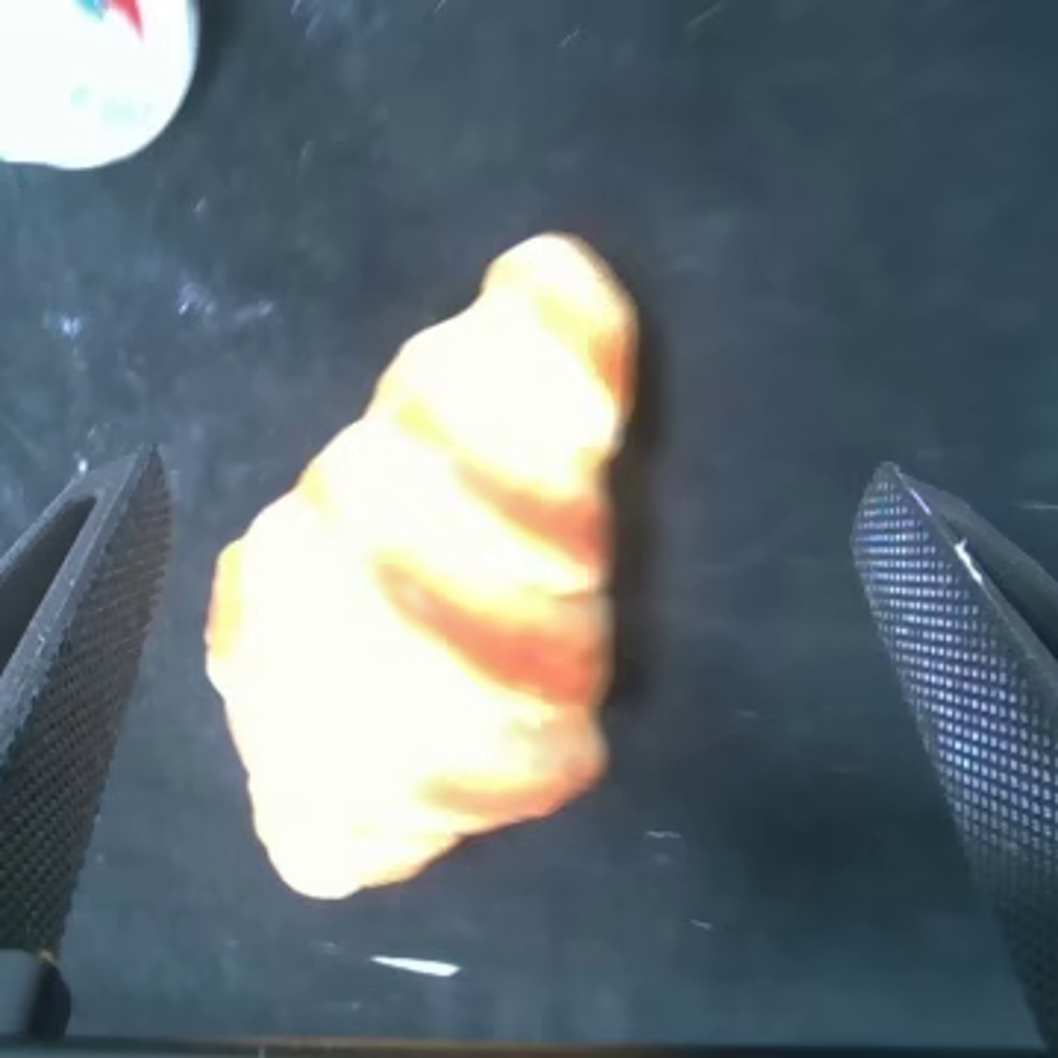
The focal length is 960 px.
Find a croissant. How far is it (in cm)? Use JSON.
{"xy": [409, 603], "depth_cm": 16.9}
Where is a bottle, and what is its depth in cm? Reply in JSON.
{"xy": [45, 83], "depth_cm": 15.0}
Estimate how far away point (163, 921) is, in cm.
26.1
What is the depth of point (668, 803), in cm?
21.6
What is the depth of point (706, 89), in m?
0.170
